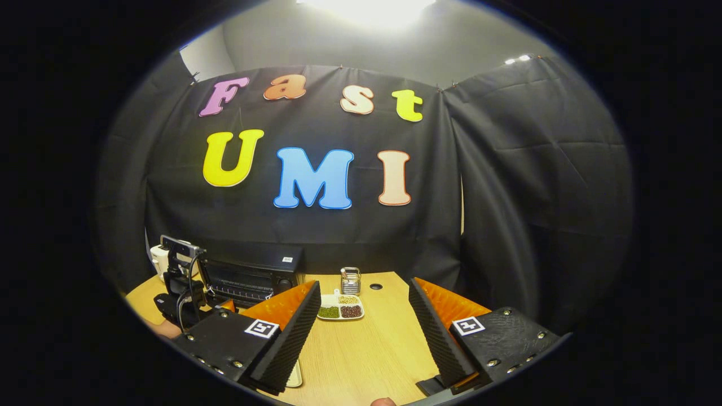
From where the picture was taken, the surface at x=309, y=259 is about 0.701 metres away.
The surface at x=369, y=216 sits 0.754 metres from the camera.
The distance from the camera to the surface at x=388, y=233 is 0.773 metres.
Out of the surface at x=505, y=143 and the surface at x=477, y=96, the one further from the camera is the surface at x=477, y=96.
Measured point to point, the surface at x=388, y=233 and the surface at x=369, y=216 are 0.119 metres apart.
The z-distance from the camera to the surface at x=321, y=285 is 0.637 metres.
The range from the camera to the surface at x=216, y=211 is 0.601 metres.
